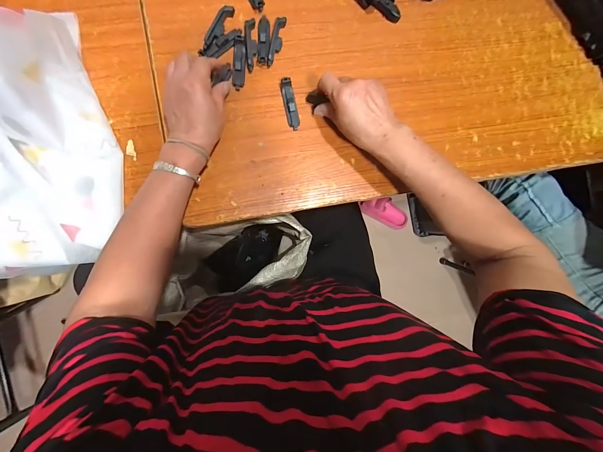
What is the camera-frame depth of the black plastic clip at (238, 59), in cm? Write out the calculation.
Edge pixels: (240, 34), (237, 89)
Physical span parallel to the image plane ~ 8.5 cm
Span in the image = sqrt((240 - 237)**2 + (89 - 34)**2) = 55 px
Focal length ~ 270 px
Distance = focal length * physical span / span in the image = 270 * 8.5 / 55 = 41.7 cm
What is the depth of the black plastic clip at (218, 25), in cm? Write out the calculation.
Edge pixels: (230, 6), (205, 50)
Physical span parallel to the image plane ~ 7.6 cm
Span in the image = sqrt((230 - 205)**2 + (50 - 6)**2) = 51 px
Distance = focal length * physical span / span in the image = 270 * 7.6 / 51 = 40.2 cm
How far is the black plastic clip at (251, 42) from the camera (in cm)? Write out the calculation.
Edge pixels: (249, 19), (252, 71)
Physical span parallel to the image plane ~ 7.9 cm
Span in the image = sqrt((252 - 249)**2 + (71 - 19)**2) = 52 px
Distance = focal length * physical span / span in the image = 270 * 7.9 / 52 = 41.0 cm
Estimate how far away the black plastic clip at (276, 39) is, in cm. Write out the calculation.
Edge pixels: (279, 17), (270, 66)
Physical span parallel to the image plane ~ 7.7 cm
Span in the image = sqrt((279 - 270)**2 + (66 - 17)**2) = 50 px
Distance = focal length * physical span / span in the image = 270 * 7.7 / 50 = 41.6 cm
